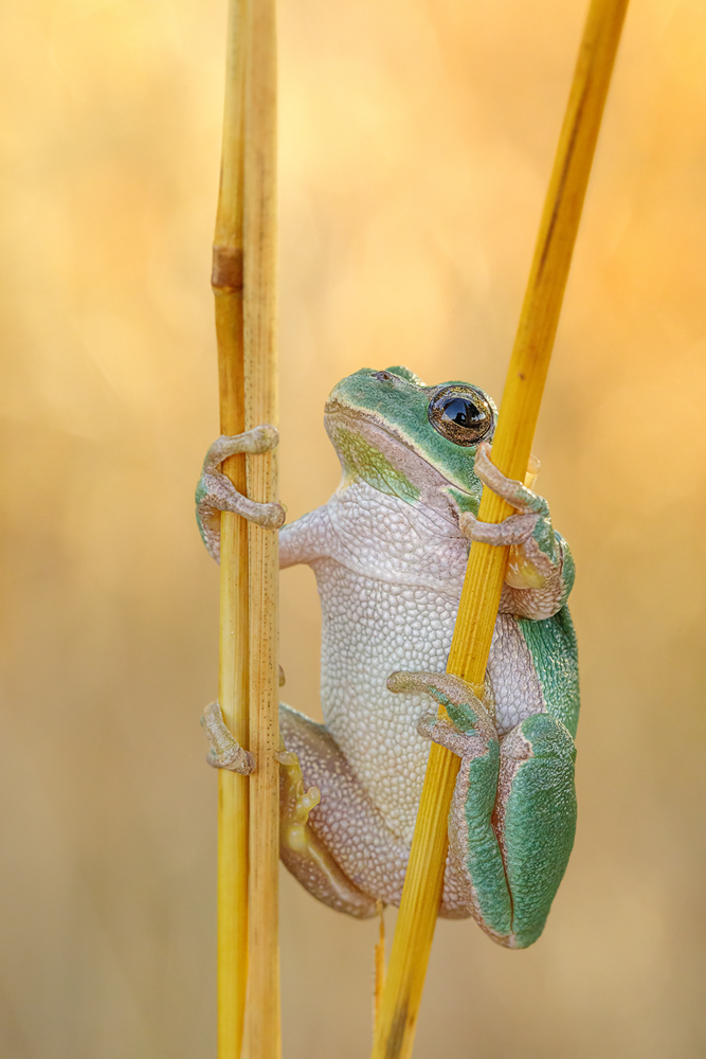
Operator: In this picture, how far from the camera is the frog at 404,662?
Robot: 107 mm
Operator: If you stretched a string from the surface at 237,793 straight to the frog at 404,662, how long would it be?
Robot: 16 mm
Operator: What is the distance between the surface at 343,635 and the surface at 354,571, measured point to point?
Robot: 5 mm
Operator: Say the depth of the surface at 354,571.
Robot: 110 mm
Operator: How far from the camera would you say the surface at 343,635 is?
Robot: 111 mm
